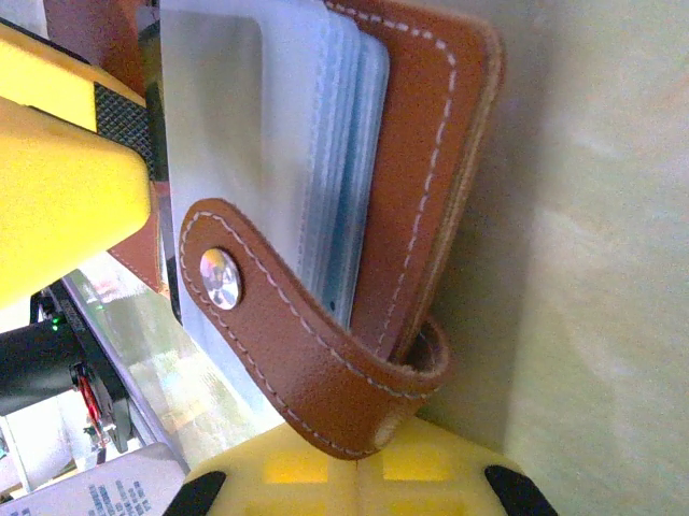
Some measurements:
Q1. What is the distance between the camera and the brown card holder seen at (342, 386)? Answer in a sentence.
A1. I'd say 5.2 centimetres.

Q2. the move, not forward, that aims the claw at the brown card holder seen at (342, 386)? Answer in a sentence.
A2. Shift it 0.2 centimetres to the left and 3.6 centimetres up.

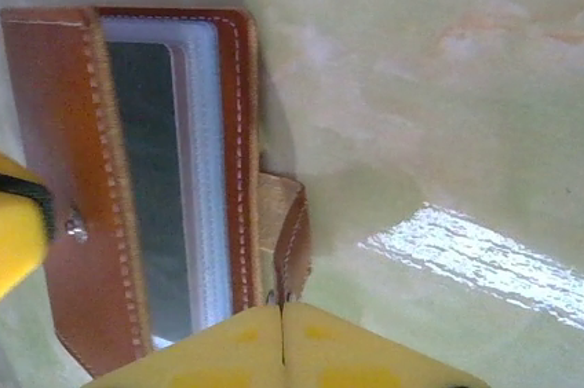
Q3. What is the distance between the camera and the brown leather-look folding card holder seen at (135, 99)? Answer in a sentence.
A3. I'd say 13.1 centimetres.

Q4. the move, not forward, that aims the claw at the brown leather-look folding card holder? Answer in a sentence.
A4. Shift it 3.5 centimetres to the left and 2.2 centimetres up.

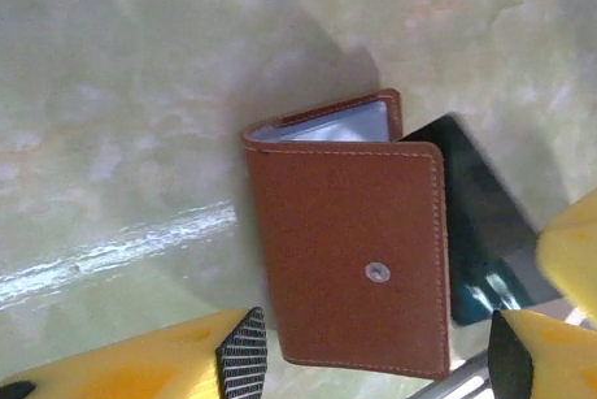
Q5. What is the distance between the camera and the brown leather seen at (341, 207)? Answer in a sentence.
A5. I'd say 18.3 centimetres.

